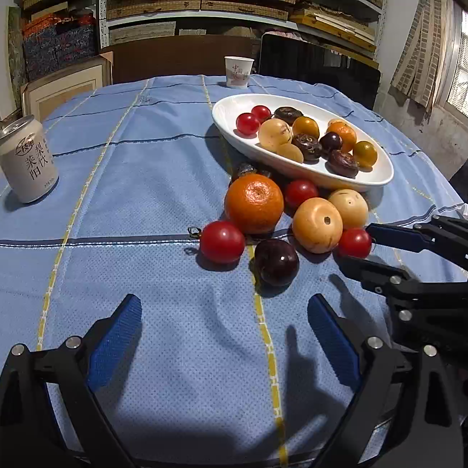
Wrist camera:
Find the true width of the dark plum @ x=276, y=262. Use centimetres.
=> Approximately 3.1 centimetres.
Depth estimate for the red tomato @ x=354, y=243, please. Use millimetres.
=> I'd estimate 149 millimetres.
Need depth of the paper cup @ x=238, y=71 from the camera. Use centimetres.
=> About 42.0 centimetres from the camera.
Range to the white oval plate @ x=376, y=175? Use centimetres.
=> Estimated at 23.2 centimetres.
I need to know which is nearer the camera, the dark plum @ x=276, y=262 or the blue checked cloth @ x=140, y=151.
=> That's the dark plum.
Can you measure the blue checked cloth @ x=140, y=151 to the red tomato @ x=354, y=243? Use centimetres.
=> It's about 24.6 centimetres.
